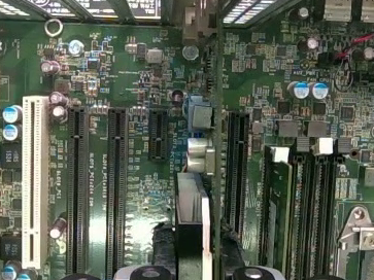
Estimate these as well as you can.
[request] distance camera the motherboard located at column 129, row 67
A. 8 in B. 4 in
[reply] A
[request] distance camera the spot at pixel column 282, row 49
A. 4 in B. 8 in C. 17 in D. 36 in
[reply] B
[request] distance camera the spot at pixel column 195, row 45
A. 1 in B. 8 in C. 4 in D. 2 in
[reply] B
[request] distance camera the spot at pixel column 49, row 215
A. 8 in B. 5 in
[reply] A
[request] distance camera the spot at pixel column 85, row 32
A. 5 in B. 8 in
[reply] B
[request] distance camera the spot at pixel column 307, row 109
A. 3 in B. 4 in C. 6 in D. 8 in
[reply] D
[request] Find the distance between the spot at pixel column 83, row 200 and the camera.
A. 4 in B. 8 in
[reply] B
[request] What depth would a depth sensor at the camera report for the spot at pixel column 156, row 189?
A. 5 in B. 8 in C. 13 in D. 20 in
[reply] B
